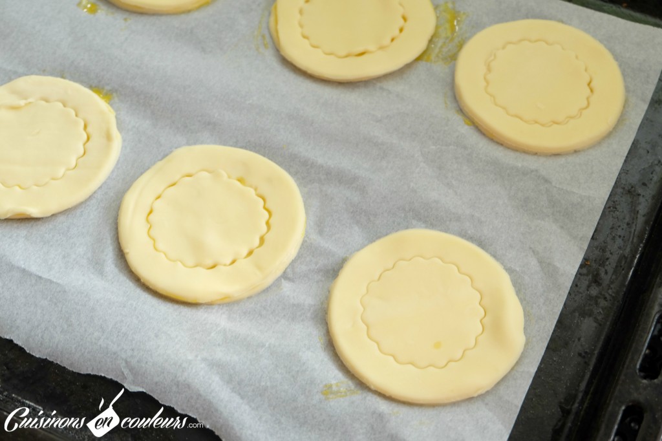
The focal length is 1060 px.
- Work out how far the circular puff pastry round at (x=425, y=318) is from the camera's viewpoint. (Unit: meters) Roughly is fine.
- 0.45m.
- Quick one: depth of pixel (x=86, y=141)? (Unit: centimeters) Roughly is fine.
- 51cm.
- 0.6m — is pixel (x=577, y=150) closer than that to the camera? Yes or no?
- Yes.
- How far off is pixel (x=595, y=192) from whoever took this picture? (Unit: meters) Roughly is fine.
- 0.48m.
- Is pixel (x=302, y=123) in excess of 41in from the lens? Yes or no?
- No.
